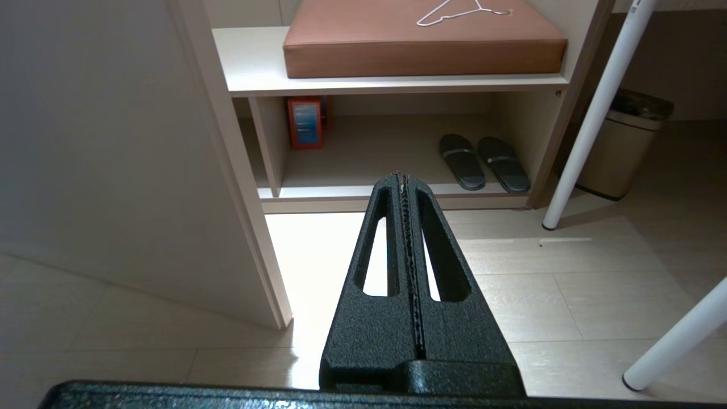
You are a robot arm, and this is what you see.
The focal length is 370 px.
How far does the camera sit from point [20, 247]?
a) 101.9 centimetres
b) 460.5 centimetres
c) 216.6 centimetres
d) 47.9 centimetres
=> a)
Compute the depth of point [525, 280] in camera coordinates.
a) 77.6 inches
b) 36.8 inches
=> b)
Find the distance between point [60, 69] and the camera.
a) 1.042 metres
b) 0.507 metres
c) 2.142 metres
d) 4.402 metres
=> b)
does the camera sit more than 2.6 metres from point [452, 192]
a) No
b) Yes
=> a)
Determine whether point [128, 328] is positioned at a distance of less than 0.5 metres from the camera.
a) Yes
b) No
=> b)
